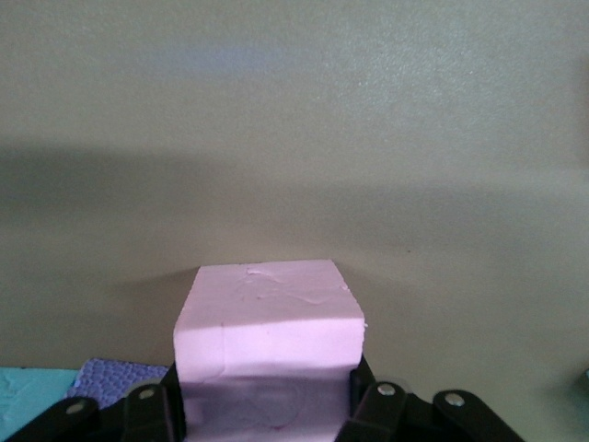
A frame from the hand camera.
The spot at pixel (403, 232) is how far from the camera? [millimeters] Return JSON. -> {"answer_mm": 177}
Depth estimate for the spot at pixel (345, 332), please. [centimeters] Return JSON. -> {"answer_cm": 11.1}
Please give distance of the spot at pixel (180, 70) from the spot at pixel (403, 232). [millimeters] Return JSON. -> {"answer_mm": 125}
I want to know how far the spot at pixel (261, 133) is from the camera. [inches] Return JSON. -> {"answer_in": 6.1}
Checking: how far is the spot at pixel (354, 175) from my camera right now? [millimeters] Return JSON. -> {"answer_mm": 166}
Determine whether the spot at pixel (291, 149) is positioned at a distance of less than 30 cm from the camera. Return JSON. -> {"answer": true}
